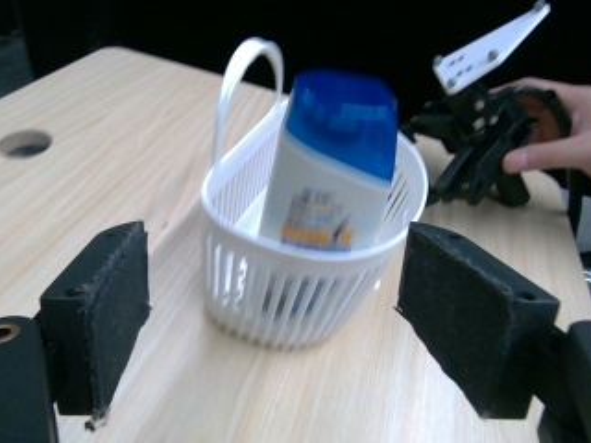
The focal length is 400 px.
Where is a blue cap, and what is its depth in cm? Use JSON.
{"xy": [342, 119], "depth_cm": 18.3}
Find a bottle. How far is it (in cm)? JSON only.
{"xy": [333, 161], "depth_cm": 19.2}
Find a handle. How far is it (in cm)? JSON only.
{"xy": [255, 48], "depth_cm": 20.8}
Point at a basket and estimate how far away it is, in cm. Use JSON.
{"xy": [285, 290], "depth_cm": 21.4}
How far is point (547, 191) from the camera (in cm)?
42.3
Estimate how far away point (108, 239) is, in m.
0.086
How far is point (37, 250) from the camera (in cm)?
29.5
